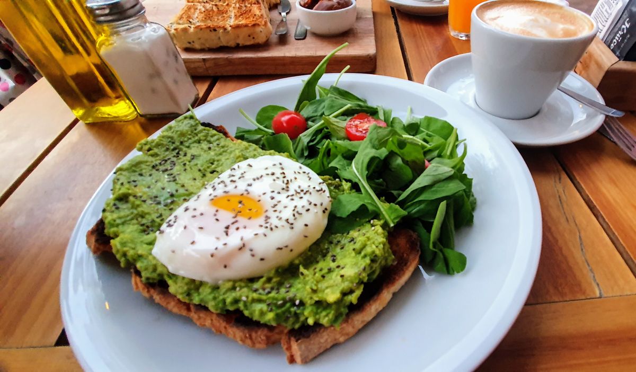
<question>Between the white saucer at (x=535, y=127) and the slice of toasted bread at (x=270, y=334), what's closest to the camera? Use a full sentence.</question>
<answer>Looking at the white saucer at (x=535, y=127) and the slice of toasted bread at (x=270, y=334), the camera sits closer to the slice of toasted bread.</answer>
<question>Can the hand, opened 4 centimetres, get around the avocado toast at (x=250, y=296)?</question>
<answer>no</answer>
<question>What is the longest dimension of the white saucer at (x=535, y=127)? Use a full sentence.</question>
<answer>The physical length of the white saucer at (x=535, y=127) comes to roughly 12.7 centimetres.</answer>
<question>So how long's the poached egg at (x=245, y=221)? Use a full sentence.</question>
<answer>The span of the poached egg at (x=245, y=221) along its longest direction is 9.5 centimetres.</answer>
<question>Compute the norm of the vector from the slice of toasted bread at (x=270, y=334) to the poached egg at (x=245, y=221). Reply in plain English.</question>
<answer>Straight-line distance, the slice of toasted bread at (x=270, y=334) to the poached egg at (x=245, y=221): 5.8 centimetres.</answer>
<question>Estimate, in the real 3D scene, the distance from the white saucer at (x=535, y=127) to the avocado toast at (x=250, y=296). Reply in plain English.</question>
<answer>Straight-line distance, the white saucer at (x=535, y=127) to the avocado toast at (x=250, y=296): 22.8 centimetres.</answer>
